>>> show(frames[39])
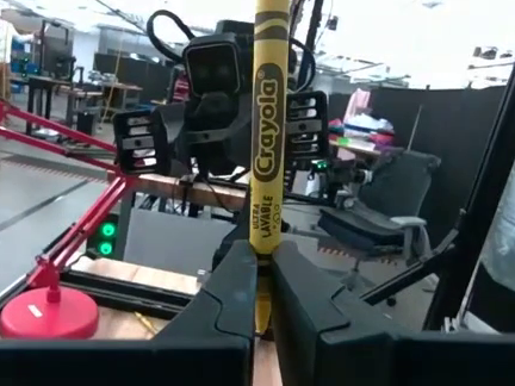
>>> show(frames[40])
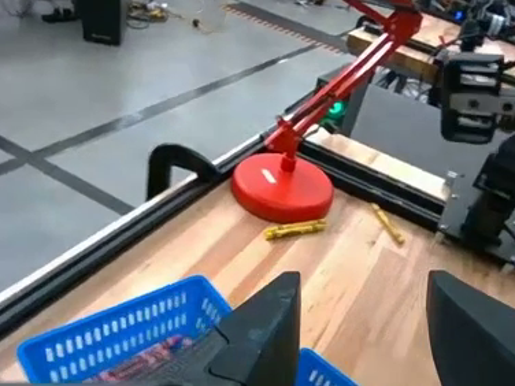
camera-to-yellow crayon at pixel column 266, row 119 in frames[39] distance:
3.8 inches
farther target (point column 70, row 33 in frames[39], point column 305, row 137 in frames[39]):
Point column 70, row 33 in frames[39]
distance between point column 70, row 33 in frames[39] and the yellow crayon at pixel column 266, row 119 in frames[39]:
238.6 inches
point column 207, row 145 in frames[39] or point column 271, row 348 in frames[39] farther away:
Point column 271, row 348 in frames[39]
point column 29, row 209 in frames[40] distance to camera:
73.8 inches
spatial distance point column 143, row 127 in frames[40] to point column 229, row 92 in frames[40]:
32.4 inches
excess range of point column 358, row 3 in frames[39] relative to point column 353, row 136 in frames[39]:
36.2 inches
